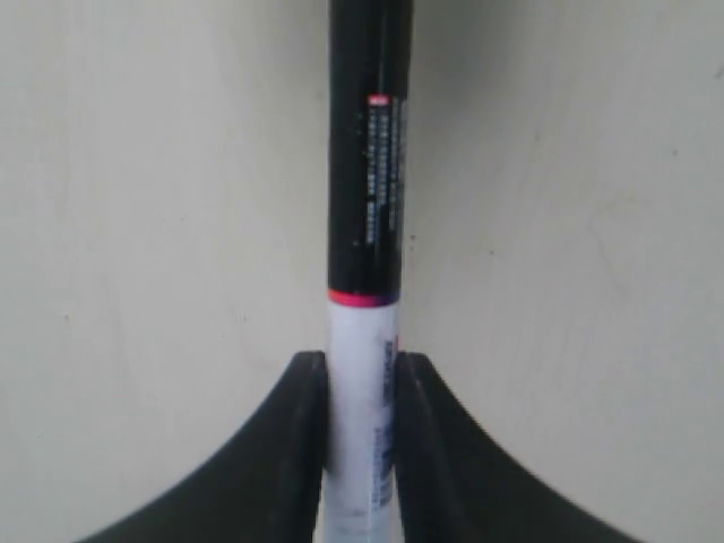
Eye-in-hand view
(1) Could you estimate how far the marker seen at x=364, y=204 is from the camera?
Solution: 0.092 m
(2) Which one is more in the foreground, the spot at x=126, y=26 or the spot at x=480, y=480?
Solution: The spot at x=480, y=480
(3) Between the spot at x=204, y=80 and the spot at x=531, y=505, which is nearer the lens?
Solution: The spot at x=531, y=505
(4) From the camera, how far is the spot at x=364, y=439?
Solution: 0.101 m
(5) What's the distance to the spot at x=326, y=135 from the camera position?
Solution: 0.143 m
